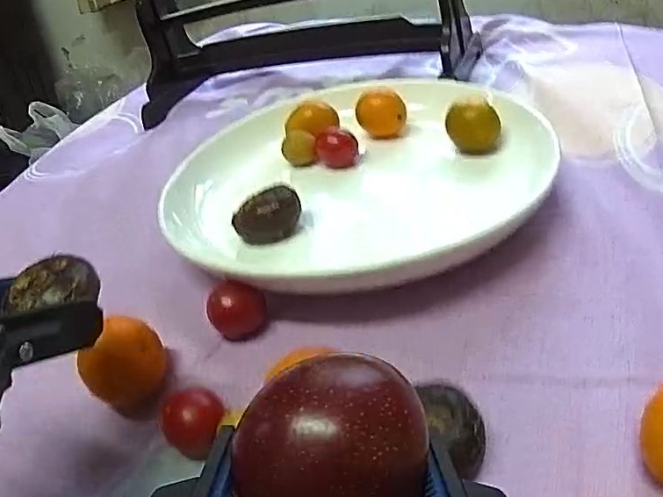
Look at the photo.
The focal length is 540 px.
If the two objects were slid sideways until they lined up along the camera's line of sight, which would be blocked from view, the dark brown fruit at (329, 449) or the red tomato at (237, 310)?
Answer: The red tomato
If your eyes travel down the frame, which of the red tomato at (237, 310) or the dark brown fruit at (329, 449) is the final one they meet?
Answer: The dark brown fruit
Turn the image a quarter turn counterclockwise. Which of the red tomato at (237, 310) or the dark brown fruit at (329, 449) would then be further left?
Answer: The red tomato
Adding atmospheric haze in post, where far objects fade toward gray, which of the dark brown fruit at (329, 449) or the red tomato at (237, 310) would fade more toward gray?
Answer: The red tomato
